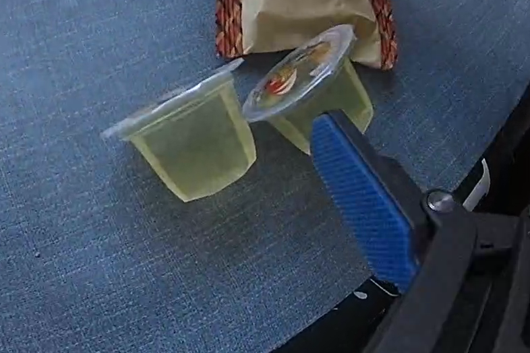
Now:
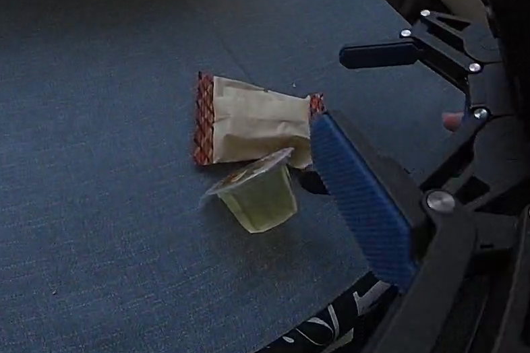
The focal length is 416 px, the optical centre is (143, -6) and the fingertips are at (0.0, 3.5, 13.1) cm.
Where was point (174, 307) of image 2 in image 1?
[207, 264]
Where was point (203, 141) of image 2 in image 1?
[229, 24]
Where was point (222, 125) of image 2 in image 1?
[253, 0]
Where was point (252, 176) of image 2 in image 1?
[306, 90]
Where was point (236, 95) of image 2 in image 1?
out of view
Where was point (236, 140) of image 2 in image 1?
[273, 20]
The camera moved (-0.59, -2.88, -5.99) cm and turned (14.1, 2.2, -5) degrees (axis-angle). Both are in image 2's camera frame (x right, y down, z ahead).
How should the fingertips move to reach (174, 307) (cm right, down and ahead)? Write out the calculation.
In image 1: (207, 264)
Lens distortion: too large to triangulate
Estimated depth ≈ 14.6 cm
Right of the camera ≈ 1.4 cm
Down from the camera ≈ 14.0 cm
From the fingertips = (right, down, depth) - fingertips = (1.4, 14.0, 14.6) - (0.0, 3.5, 13.1) = (1.4, 10.5, 1.5) cm
Would closing now pinch that exact spot? no
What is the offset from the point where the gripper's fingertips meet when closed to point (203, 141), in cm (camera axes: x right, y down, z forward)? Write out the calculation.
In image 1: (229, 24)
Lens distortion: too large to triangulate
Estimated depth ≈ 21.5 cm
Right of the camera ≈ 3.3 cm
Down from the camera ≈ 8.1 cm
From the fingertips = (right, down, depth) - fingertips = (3.3, 8.1, 21.5) - (0.0, 3.5, 13.1) = (3.3, 4.6, 8.4) cm
Would closing now pinch that exact spot? no
